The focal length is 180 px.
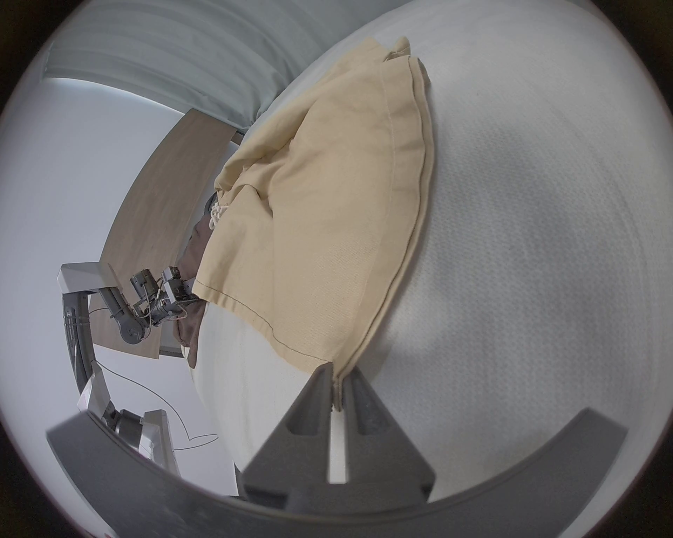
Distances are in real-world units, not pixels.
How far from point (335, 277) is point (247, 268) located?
9.6 cm

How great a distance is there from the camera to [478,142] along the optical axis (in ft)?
0.199

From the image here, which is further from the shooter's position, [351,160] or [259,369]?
[259,369]

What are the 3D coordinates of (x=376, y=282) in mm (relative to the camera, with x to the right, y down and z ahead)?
(20, 6, 86)

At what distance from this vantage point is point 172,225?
0.723 meters

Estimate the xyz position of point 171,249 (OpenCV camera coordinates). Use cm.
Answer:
(-81.3, -10.2, 70.8)

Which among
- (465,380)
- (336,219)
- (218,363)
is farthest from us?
(218,363)

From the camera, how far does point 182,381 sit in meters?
0.668

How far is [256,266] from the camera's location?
155 mm

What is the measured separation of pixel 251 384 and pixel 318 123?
0.240 metres

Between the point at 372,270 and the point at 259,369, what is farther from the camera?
the point at 259,369

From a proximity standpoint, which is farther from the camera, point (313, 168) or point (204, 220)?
point (204, 220)

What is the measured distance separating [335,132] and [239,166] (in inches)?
8.04

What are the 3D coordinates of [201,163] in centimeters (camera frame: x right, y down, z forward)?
(-81.1, -64.0, 84.3)

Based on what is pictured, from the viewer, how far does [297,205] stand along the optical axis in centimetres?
13.8

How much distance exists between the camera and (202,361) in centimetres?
28.8

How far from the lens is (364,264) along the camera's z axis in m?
0.095

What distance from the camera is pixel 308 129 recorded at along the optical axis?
0.451 ft

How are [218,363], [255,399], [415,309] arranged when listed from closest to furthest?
[415,309], [255,399], [218,363]

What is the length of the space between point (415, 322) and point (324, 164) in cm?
12.6

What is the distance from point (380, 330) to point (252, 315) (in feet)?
0.369

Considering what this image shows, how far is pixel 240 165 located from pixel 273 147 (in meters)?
0.087

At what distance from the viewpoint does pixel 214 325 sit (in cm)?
26.7
